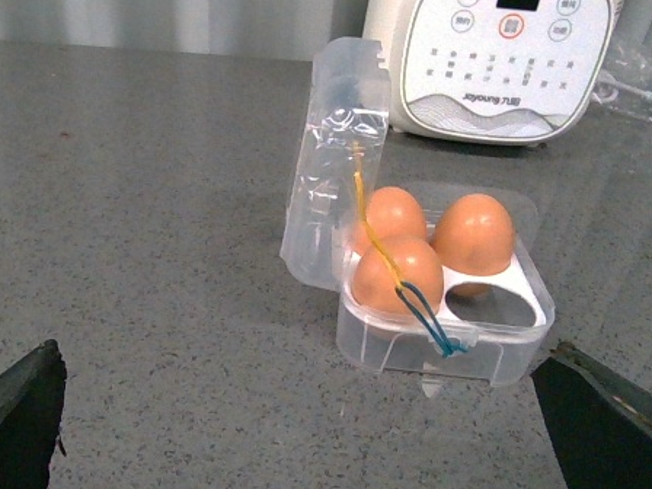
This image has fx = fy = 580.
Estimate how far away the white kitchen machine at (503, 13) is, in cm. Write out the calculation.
Real span ≈ 19.8 cm
Opposite edges: (367, 13), (617, 13)
Span in the image = 617 - 367 = 250 px
Depth = focal length * real span / span in the image = 580 * 19.8 / 250 = 45.9 cm
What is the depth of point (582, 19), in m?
0.448
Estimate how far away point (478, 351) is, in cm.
27.6
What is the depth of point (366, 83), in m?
0.242
